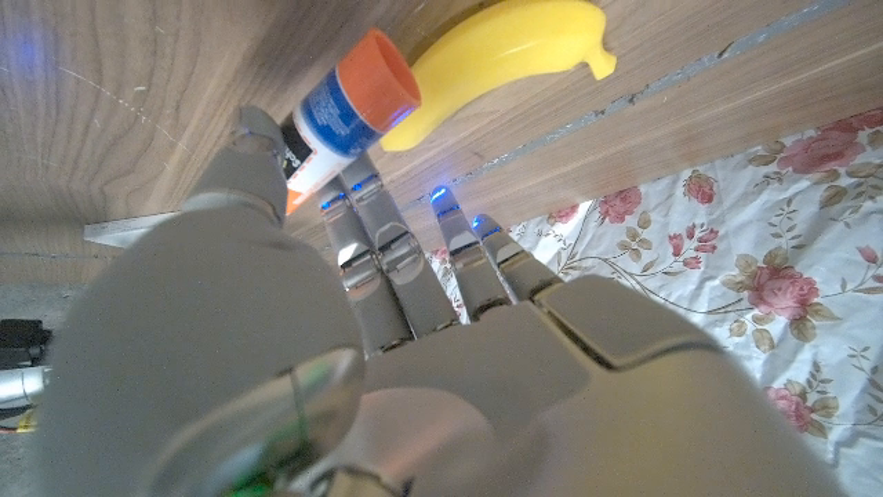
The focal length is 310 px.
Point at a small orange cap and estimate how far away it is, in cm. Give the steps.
Pixel: (378, 82)
Edges: (351, 102), (404, 60)
Span in the image = sqrt((404 - 351)^2 + (102 - 60)^2) = 68 px
Physical span ≈ 2.1 cm
Depth = focal length * physical span / span in the image = 310 * 2.1 / 68 = 9.6 cm
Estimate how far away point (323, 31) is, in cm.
16.6
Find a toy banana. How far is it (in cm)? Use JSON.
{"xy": [529, 36], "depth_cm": 15.6}
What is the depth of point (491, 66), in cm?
16.8
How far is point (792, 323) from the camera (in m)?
0.347
